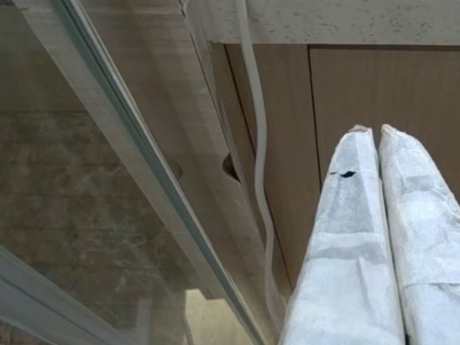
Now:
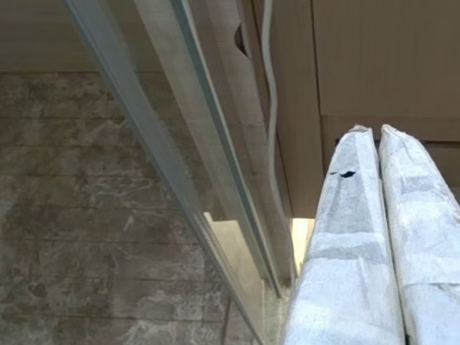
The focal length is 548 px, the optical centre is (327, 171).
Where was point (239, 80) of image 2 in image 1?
[230, 199]
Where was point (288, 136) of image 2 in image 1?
[288, 230]
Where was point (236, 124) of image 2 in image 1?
[227, 239]
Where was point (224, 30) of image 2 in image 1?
[210, 159]
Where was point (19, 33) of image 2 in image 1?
[4, 74]
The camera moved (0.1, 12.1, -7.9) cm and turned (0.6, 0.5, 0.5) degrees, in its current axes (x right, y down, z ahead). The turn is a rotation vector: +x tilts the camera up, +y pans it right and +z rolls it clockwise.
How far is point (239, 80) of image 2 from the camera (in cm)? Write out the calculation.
Match in image 1: (230, 199)
Lens distortion: small
With the camera's turn undone = (230, 199) rotated by (-0.6, -0.5, -0.5) degrees = (225, 206)
Disparity in y = 206 - 80 = 126 px
Pixels from centre = 206 - 171 = 35 px
Depth = (focal length · move down - pixels from centre · move ahead) / disparity = (548 · 12.1 - 35 · (-7.9)) / 126 = (6630.8 - (-276.5)) / 126 = 6907.3 / 126 = 54.8 cm
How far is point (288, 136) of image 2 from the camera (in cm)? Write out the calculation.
Match in image 1: (288, 230)
Lens distortion: small
With the camera's turn undone = (288, 230) rotated by (-0.6, -0.5, -0.5) degrees = (284, 236)
Disparity in y = 236 - 136 = 100 px
Pixels from centre = 236 - 171 = 65 px
Depth = (focal length · move down - pixels from centre · move ahead) / disparity = (548 · 12.1 - 65 · (-7.9)) / 100 = (6630.8 - (-513.5)) / 100 = 7144.3 / 100 = 71.4 cm
